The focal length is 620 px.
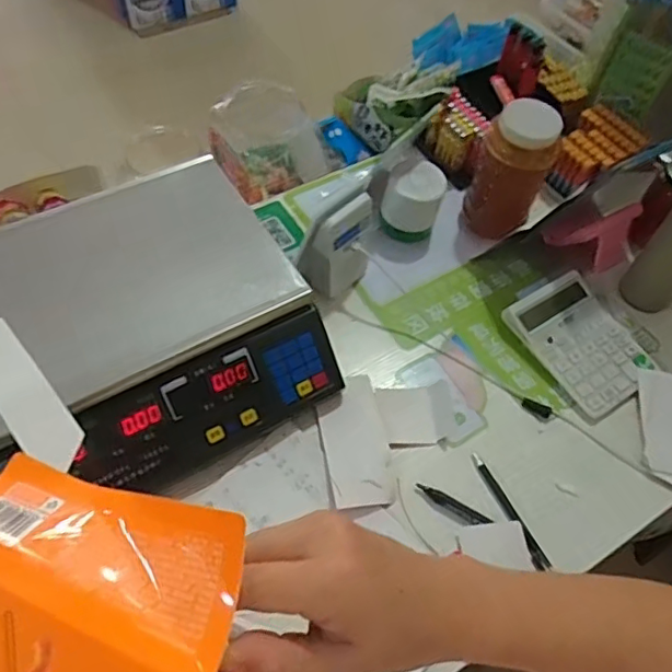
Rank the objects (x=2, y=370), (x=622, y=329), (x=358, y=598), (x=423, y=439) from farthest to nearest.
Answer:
(x=622, y=329) → (x=423, y=439) → (x=2, y=370) → (x=358, y=598)

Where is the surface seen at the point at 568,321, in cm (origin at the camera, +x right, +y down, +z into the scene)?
(28.0, -1.8, 74.8)

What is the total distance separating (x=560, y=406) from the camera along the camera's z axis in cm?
71.0

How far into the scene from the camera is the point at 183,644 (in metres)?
0.243

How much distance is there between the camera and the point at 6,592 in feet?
0.831

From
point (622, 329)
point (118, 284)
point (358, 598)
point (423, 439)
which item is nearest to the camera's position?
point (358, 598)

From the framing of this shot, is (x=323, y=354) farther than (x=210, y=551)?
Yes

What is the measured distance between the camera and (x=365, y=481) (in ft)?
2.117

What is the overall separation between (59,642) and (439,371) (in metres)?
0.535

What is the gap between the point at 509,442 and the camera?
683mm

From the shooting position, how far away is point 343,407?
2.256 ft

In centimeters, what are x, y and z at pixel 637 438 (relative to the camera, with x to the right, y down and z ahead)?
(33.4, 11.3, 68.8)

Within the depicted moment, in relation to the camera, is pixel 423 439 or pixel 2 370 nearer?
pixel 2 370

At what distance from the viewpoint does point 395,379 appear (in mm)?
722

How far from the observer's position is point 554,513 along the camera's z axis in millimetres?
642

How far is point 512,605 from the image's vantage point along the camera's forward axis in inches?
11.72

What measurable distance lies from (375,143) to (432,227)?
0.212 m

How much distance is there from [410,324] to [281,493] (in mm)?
260

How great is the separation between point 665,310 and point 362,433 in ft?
1.396

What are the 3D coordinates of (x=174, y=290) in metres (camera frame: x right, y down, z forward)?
(-0.165, -0.046, 0.633)

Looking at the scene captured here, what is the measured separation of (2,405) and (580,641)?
1.592ft

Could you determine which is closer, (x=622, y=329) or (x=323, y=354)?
(x=323, y=354)

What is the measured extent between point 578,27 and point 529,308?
0.657 m
